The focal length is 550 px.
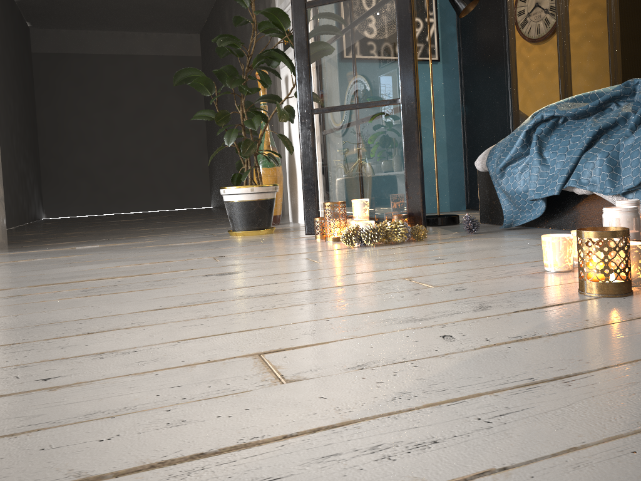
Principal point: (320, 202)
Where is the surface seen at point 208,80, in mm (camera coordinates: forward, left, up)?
(3243, 654, 715)

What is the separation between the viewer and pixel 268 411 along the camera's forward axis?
677 mm

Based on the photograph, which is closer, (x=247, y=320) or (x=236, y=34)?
(x=247, y=320)

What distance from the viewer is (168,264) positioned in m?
2.15

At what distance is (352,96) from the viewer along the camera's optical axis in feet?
9.23

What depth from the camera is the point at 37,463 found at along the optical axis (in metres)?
0.58

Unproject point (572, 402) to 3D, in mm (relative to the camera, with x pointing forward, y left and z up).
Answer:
(652, -297, -235)

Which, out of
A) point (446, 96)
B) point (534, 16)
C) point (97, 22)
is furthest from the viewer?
point (97, 22)

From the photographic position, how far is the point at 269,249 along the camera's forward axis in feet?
8.09

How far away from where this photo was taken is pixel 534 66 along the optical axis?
3.87m

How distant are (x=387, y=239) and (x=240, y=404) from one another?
1.73 meters

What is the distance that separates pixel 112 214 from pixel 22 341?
8275 mm

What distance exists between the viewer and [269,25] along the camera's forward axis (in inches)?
127

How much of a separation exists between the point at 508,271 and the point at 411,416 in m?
1.00

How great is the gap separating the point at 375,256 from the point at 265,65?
4.00 meters

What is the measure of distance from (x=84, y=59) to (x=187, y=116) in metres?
1.84

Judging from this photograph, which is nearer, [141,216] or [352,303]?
[352,303]

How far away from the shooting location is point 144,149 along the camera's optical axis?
30.5 feet

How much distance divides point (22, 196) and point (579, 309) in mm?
7310

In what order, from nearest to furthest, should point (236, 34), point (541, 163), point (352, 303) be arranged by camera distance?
point (352, 303) → point (541, 163) → point (236, 34)

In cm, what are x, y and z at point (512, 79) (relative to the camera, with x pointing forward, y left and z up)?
(380, -132, 84)

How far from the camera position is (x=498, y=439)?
0.57 meters

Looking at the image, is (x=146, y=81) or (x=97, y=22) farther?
(x=146, y=81)
